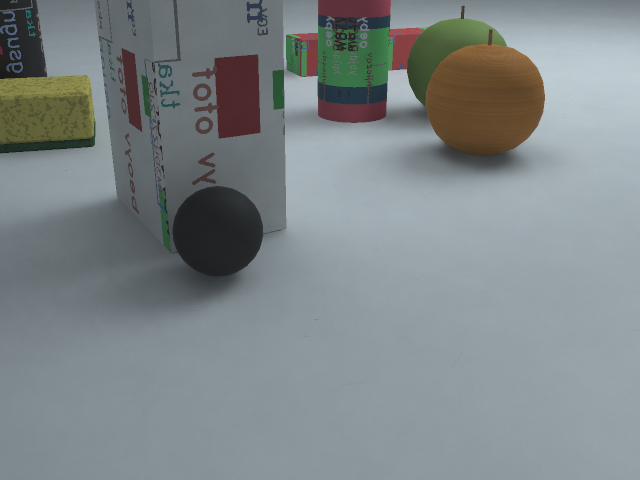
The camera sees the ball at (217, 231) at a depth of 29.6 cm.
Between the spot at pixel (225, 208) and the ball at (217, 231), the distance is 1.1 cm.
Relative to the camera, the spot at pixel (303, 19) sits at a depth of 125.0 cm.
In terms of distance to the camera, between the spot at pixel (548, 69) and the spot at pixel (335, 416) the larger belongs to the spot at pixel (548, 69).
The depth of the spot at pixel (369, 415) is 22.8 cm.
